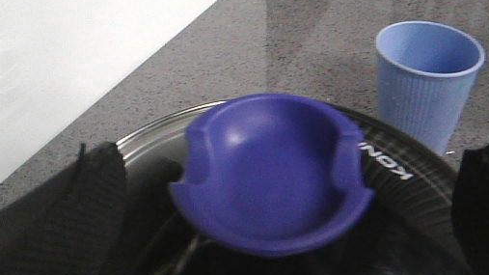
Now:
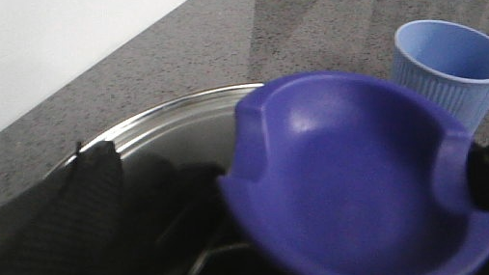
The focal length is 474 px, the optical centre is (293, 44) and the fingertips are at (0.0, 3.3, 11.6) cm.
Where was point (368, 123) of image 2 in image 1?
[289, 131]
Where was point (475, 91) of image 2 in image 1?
[448, 83]
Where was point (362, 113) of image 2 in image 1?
[284, 124]
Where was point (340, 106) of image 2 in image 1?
[268, 120]
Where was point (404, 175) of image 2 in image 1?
[311, 167]
